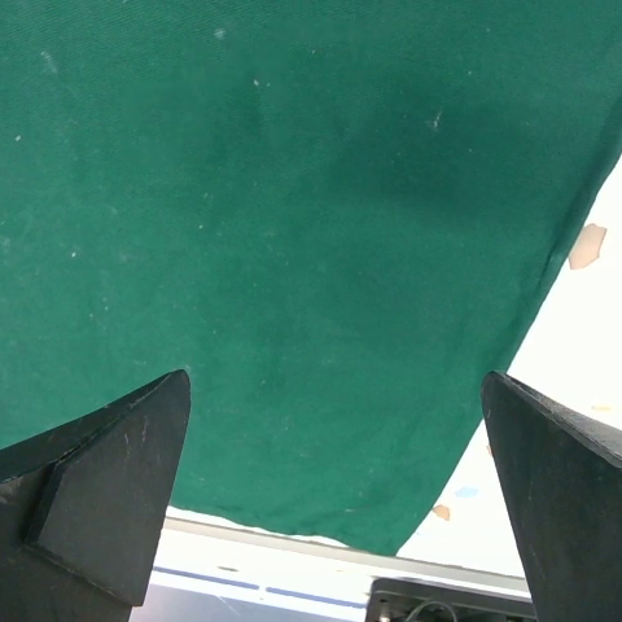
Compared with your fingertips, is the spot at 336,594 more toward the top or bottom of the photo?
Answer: bottom
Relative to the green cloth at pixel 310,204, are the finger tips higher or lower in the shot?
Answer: lower
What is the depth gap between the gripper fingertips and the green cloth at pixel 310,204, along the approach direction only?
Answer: 6.9 centimeters
